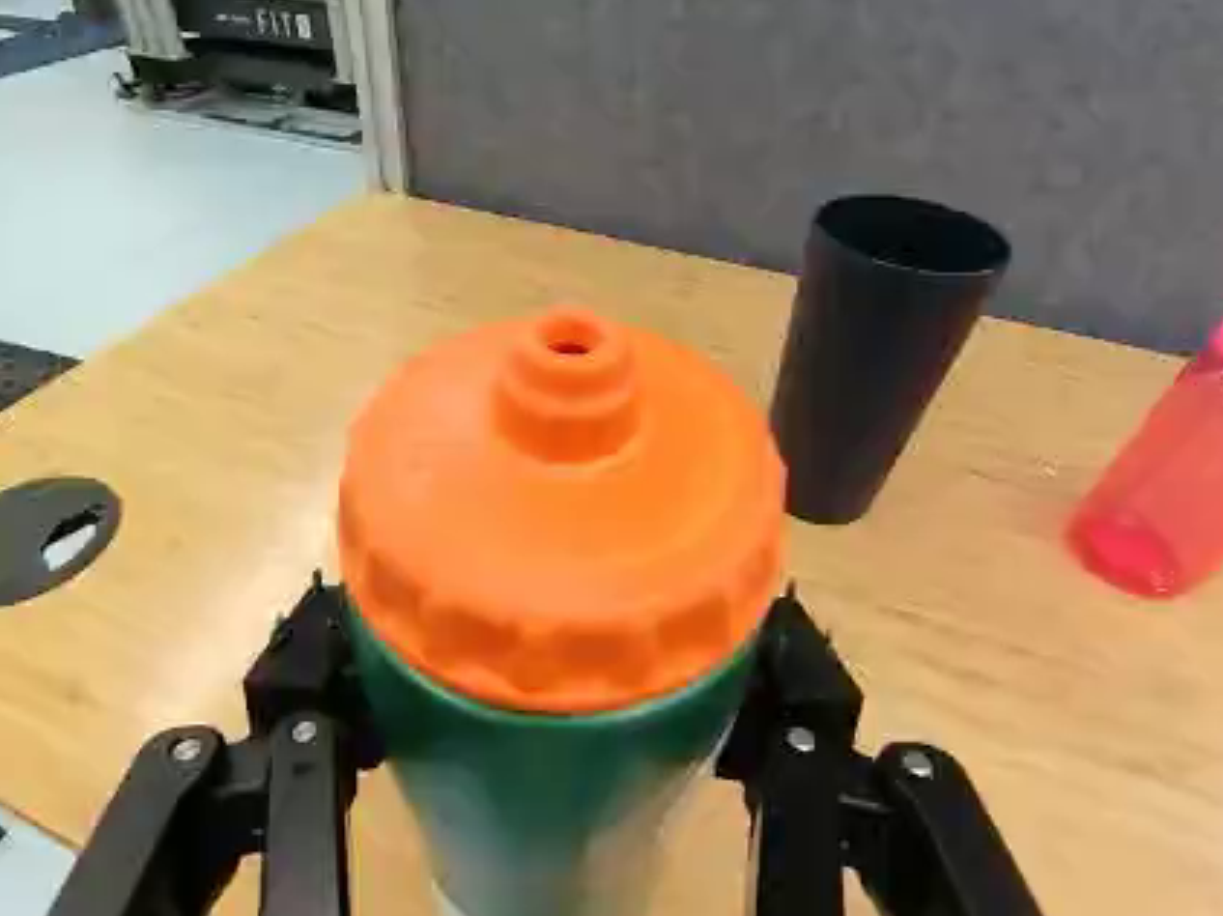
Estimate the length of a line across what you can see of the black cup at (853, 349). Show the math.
Real size ≈ 7.7 cm
Opposite edges: (793, 318), (934, 392)
Size in the image = √((934 − 793)² + (392 − 318)²) = 159 px
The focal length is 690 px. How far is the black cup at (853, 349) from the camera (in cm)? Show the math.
Distance = focal length × real size ÷ size in the image = 690 × 7.7 ÷ 159 = 33.4 cm
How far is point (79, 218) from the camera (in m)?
2.297
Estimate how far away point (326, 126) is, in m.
2.939
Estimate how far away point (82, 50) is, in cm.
391.9
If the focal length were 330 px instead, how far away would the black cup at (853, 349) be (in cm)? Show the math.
Distance = focal length × real size ÷ size in the image = 330 × 7.7 ÷ 159 = 16.0 cm
